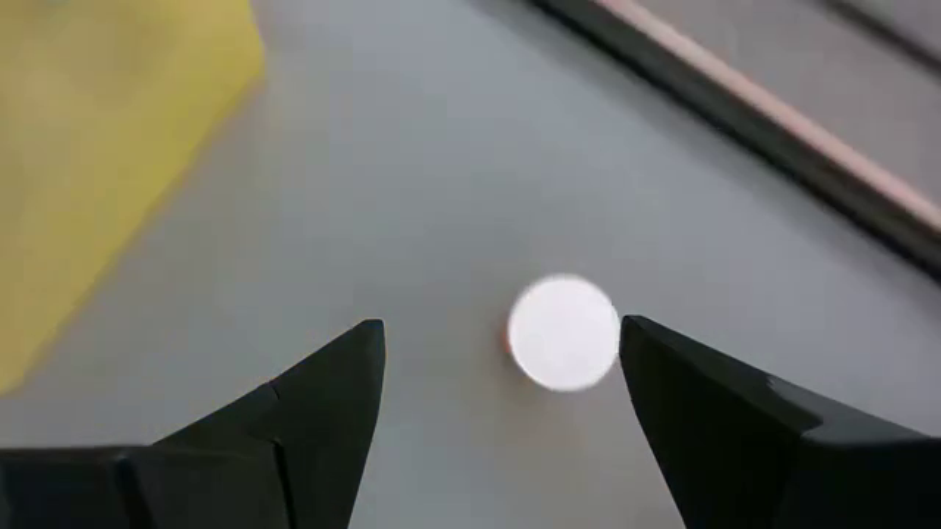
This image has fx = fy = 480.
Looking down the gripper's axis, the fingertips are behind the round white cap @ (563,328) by 8 cm.
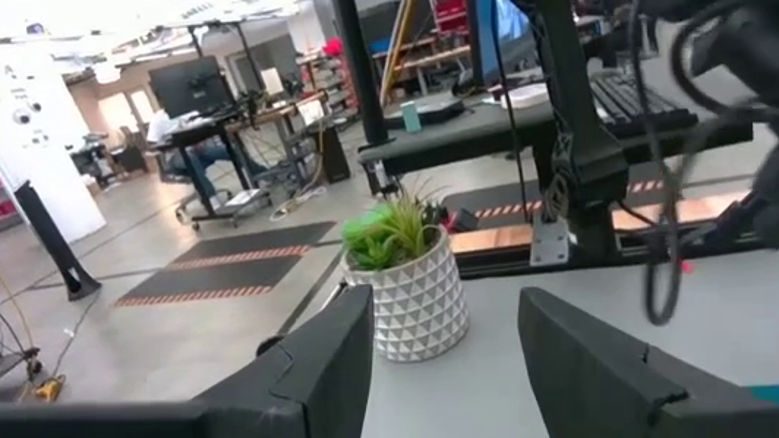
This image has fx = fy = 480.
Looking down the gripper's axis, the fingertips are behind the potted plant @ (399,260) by 38 cm.
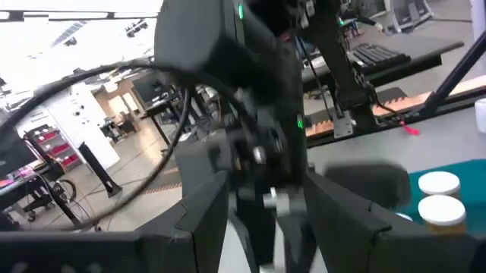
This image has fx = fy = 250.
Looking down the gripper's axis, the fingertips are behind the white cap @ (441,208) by 15 cm.
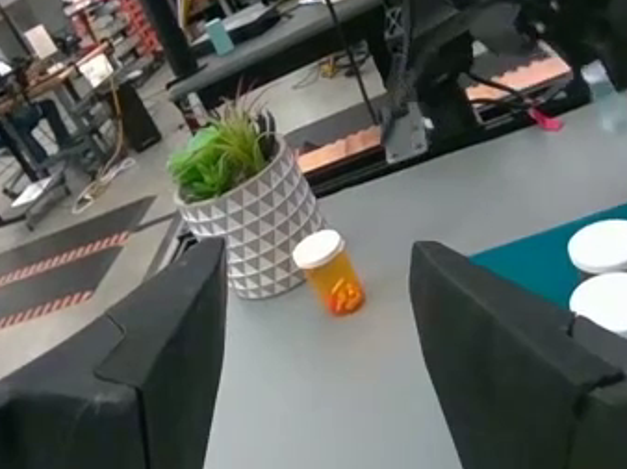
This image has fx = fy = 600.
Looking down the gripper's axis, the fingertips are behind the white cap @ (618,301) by 18 cm.
